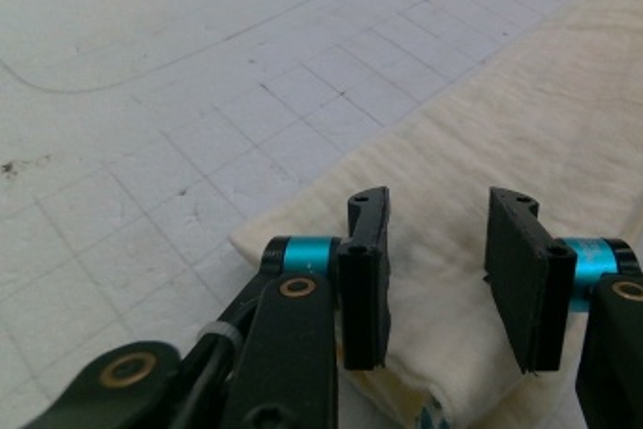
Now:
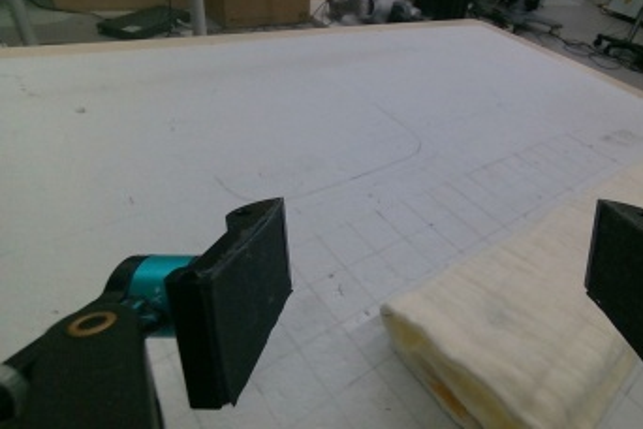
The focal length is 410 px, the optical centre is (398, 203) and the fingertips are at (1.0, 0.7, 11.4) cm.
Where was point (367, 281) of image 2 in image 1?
[239, 193]
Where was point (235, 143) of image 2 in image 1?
[39, 5]
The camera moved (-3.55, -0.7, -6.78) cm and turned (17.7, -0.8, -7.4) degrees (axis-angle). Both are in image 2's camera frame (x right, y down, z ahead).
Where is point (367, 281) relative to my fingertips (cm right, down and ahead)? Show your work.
Same point in image 1: (239, 193)
Lens distortion: small
Corrected for the turn = (239, 193) rotated by (-17.7, 0.8, 7.4) degrees = (235, 301)
Disparity in x = 235 − 367 = -132 px
Pixels from centre = 235 − 398 = -163 px
Depth = (focal length × move right − pixels from centre × move ahead) / disparity = (410 × (-3.55) − (-163) × (-6.78)) / (-132) = (-1455.5 − 1105.14) / (-132) = -2560.64 / (-132) = 19.4 cm
Right of the camera = (x − centre x) × depth / focal length = (367 − 398) × 19.4 / 410 = -1.5 cm
Down from the camera = (y − centre y) × depth / focal length = (281 − 203) × 19.4 / 410 = 3.7 cm
From the fingertips = (right, down, depth) − fingertips = (-1.5, 3.7, 19.4) − (1.0, 0.7, 11.4) = (-2.5, 3.0, 8.0) cm
Between the fingers? no
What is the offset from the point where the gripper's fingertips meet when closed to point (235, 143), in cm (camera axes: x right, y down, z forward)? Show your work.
Same point in image 1: (39, 5)
Lens distortion: small
Corrected for the turn = (39, 5) rotated by (-17.7, 0.8, 7.4) degrees = (103, 108)
Disparity in x = 103 − 235 = -132 px
Pixels from centre = 103 − 398 = -295 px
Depth = (focal length × move right − pixels from centre × move ahead) / disparity = (410 × (-3.55) − (-295) × (-6.78)) / (-132) = (-1455.5 − 2000.1) / (-132) = -3455.6 / (-132) = 26.2 cm
Right of the camera = (x − centre x) × depth / focal length = (235 − 398) × 26.2 / 410 = -10.4 cm
Down from the camera = (y − centre y) × depth / focal length = (143 − 203) × 26.2 / 410 = -3.8 cm
From the fingertips = (right, down, depth) − fingertips = (-10.4, -3.8, 26.2) − (1.0, 0.7, 11.4) = (-11.4, -4.5, 14.8) cm
Between the fingers? no
